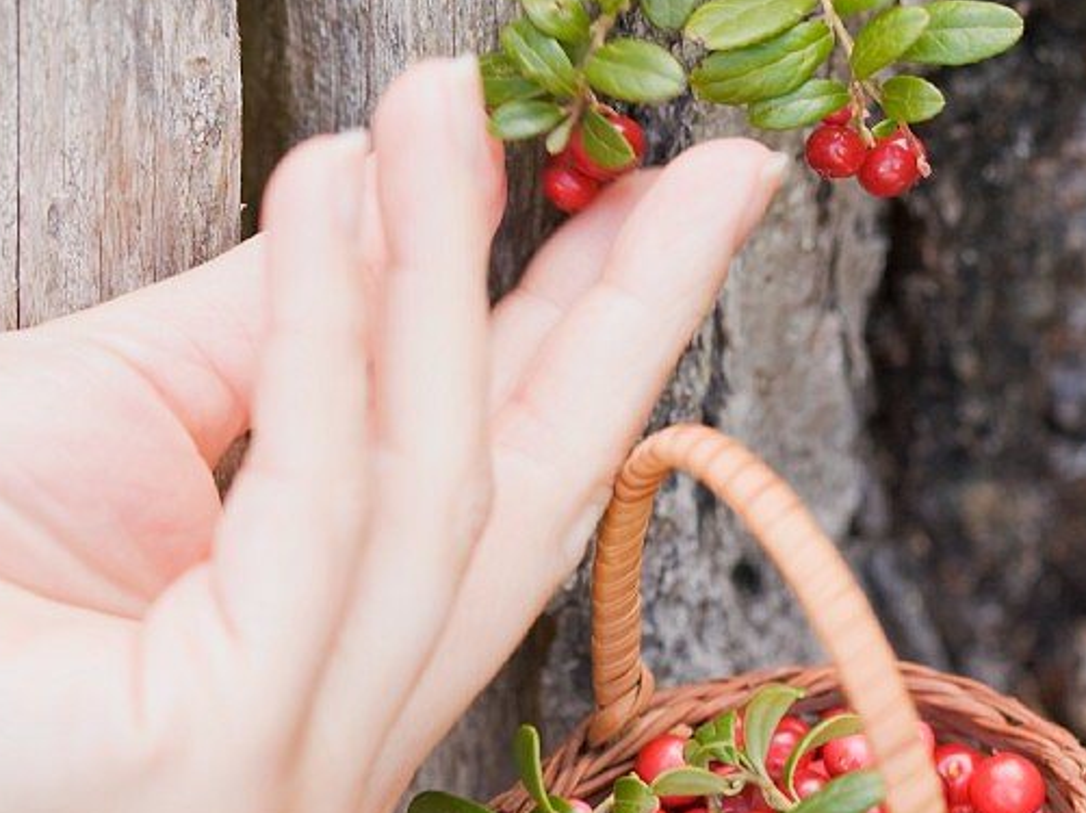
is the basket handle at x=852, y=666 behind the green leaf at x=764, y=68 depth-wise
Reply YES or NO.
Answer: NO
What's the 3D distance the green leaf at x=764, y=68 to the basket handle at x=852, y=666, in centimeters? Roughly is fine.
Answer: 9 centimeters
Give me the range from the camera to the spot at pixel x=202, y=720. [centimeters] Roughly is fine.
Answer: 26 centimeters
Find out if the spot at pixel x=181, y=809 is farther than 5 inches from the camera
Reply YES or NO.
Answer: YES
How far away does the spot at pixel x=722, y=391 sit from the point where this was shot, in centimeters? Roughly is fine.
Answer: 41 centimeters
